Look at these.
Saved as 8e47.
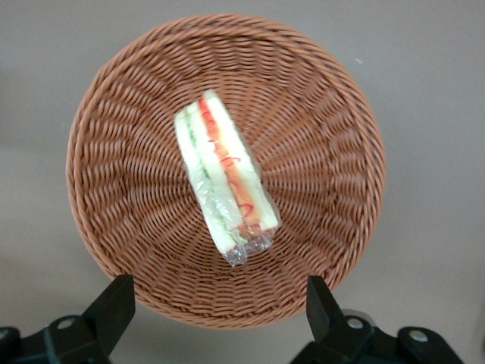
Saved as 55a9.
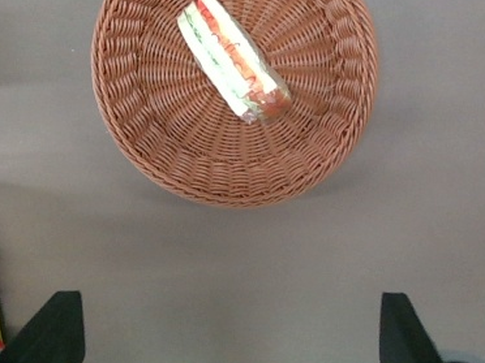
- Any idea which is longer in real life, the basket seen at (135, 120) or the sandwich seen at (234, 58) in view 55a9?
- the basket
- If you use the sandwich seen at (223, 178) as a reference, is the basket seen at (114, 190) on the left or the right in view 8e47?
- left
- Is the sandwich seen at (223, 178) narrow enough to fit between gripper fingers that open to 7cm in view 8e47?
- yes
